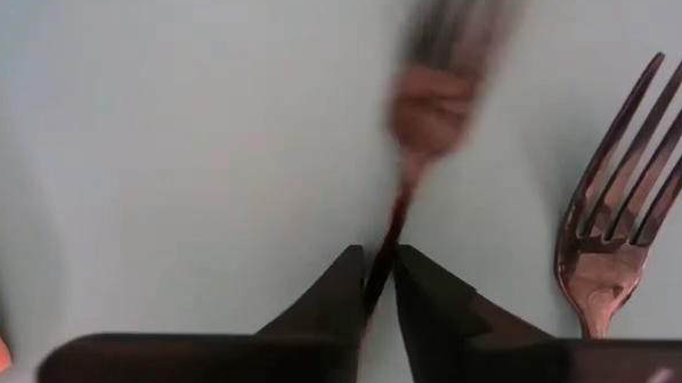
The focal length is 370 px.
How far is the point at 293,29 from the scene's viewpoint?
0.11 metres

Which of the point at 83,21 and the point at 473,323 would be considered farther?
the point at 83,21

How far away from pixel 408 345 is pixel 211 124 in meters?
0.08

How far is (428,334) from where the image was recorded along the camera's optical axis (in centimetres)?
7.3

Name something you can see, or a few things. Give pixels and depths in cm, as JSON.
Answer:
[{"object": "dark fork", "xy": [431, 100], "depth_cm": 10.2}]

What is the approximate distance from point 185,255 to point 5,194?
0.06 meters

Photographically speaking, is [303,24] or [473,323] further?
[303,24]

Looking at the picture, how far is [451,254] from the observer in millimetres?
103

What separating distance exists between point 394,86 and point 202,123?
0.184 ft

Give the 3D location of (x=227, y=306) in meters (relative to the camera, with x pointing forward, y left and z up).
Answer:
(0.107, 0.033, -0.033)

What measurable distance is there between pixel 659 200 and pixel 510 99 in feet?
0.15

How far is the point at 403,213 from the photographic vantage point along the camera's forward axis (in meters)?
0.10

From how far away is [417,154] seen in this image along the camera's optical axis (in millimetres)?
103

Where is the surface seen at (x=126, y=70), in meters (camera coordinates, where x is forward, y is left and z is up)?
(0.109, 0.063, 0.036)

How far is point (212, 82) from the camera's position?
4.22 inches

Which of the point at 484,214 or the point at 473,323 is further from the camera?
the point at 484,214

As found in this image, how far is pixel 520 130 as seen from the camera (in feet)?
0.33

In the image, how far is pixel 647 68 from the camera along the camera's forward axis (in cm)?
9.7
